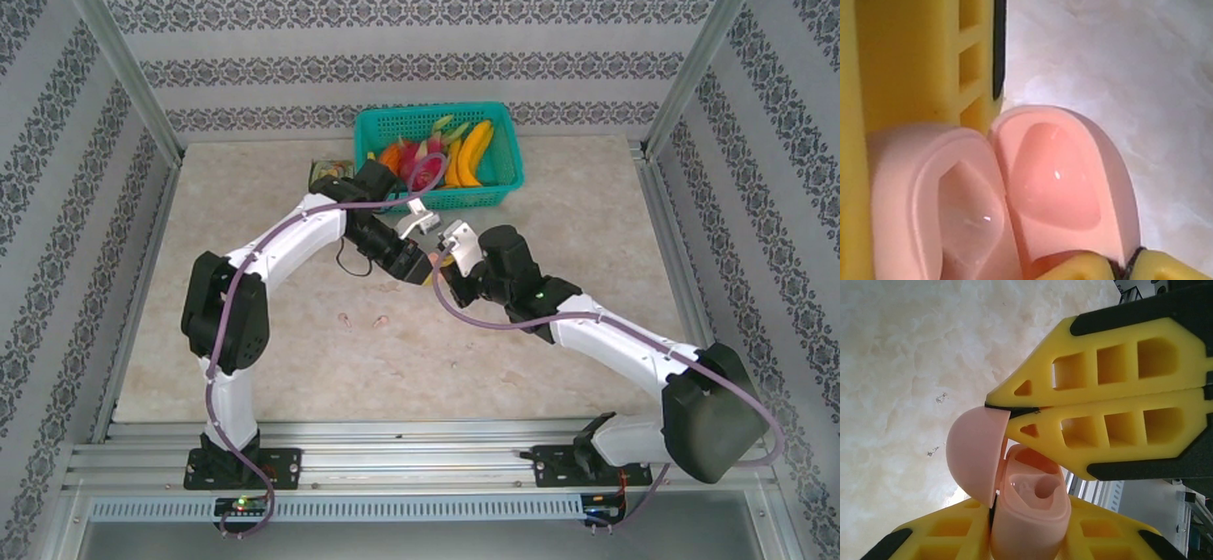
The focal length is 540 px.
<question>Pick the nearer of the pink charging case at pixel (1062, 184) and the spot at pixel (1171, 63).</question>
<answer>pink charging case at pixel (1062, 184)</answer>
<question>Which one is farther, camera-wise: the spot at pixel (998, 96) or the spot at pixel (1125, 255)?</question>
<answer>spot at pixel (998, 96)</answer>
<question>What's the camera's distance to the spot at pixel (943, 169) (metres)? Leave out the unit.</question>
<answer>0.079</answer>
<question>what is distance of the spot at pixel (962, 200) to the camera
[metres] Leave out the unit.</question>
<answer>0.088</answer>
<question>What's the camera depth reading for the spot at pixel (1157, 190) (metres)? Leave out the unit.</question>
<answer>0.261</answer>
<question>distance from camera to the spot at pixel (904, 221) (metres)? Leave out the unit.</question>
<answer>0.073</answer>
